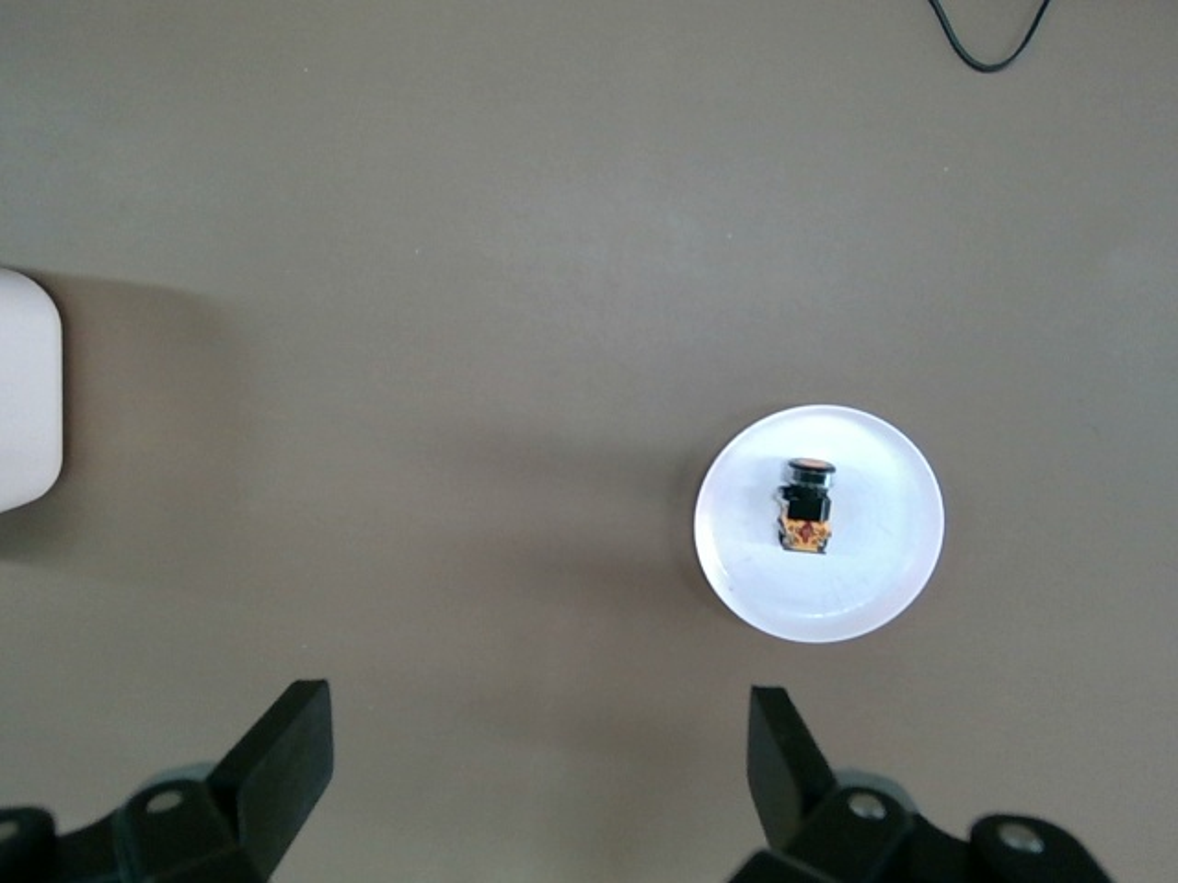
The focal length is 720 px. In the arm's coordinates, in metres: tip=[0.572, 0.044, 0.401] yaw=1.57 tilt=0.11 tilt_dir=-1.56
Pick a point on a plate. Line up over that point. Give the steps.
Plate: pixel (799, 596)
Spot straight below the gripper: (630, 459)
Error right in the image ≈ 0.135 m
Error up in the image ≈ -0.111 m
Image right, in the arm's axes = (cos(yaw), sin(yaw)) = (cos(1.57), sin(1.57)) = (0.001, 1.000)
Image up, in the arm's axes = (-sin(yaw), cos(yaw)) = (-1.000, 0.001)
Move = error right × image right + error up × image up = 0.135 × (0.001, 1.000) + (-0.111) × (-1.000, 0.001) = (0.111, 0.135) m
Goal = tip + move = (0.572, 0.044) + (0.111, 0.135) = (0.683, 0.179) m
Length of the move = √(0.111² + 0.135²) = 0.175 m
Already lined up (within 0.02 m)? 0.175 ≥ 0.02, so no
